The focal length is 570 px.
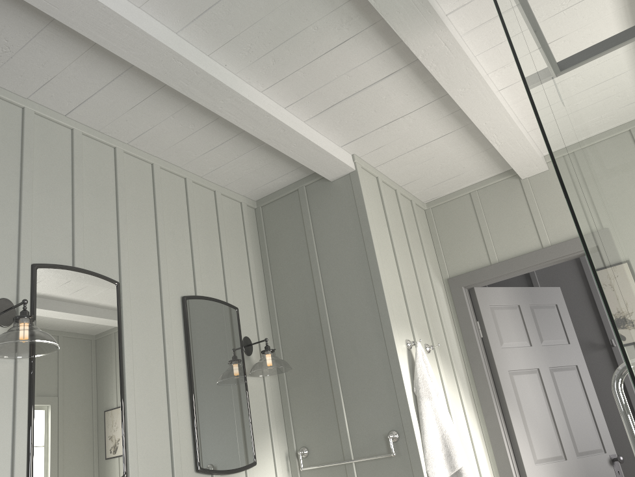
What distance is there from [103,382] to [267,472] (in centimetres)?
110

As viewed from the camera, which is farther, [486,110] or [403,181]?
[403,181]

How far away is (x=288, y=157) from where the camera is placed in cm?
328

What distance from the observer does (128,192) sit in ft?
9.15

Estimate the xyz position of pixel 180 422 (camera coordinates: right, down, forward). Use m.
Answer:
(-0.62, 0.83, 2.57)

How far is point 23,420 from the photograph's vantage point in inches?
76.7

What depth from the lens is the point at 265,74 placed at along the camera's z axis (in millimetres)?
2582

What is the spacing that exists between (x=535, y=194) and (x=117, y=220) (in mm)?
2610

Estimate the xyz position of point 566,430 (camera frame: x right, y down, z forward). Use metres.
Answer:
(1.58, 1.22, 3.75)

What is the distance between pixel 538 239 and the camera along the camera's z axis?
12.2ft

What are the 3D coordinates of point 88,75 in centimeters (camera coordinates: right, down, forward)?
(-97, -69, 238)

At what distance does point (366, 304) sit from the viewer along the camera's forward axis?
311 cm

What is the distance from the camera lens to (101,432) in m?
2.19

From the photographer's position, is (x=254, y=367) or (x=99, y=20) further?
(x=254, y=367)

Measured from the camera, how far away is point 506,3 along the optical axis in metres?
0.99

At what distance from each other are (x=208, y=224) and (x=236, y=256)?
26 cm

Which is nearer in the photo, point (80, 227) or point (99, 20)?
point (99, 20)

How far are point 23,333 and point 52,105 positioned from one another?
1149mm

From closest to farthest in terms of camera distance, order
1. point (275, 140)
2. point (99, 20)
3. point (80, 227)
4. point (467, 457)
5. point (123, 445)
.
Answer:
point (99, 20)
point (123, 445)
point (80, 227)
point (275, 140)
point (467, 457)

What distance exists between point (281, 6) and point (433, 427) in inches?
81.0

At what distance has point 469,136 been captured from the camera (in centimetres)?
343

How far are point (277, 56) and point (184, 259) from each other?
3.74 feet

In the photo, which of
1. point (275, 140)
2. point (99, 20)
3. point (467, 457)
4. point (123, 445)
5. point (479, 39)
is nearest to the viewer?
point (99, 20)
